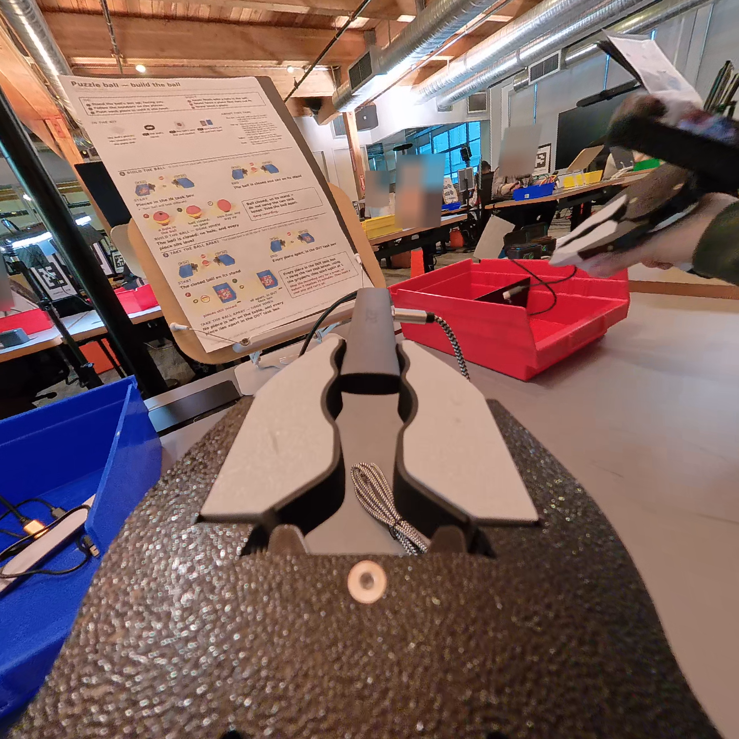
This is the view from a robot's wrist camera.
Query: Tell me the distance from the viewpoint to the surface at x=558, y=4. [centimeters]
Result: 423.9
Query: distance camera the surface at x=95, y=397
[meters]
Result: 0.387
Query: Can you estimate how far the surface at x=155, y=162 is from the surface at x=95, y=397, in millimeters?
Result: 335
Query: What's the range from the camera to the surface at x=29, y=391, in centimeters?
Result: 156.8
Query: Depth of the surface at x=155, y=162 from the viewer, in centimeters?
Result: 43.9
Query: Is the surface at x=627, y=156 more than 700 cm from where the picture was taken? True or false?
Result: false
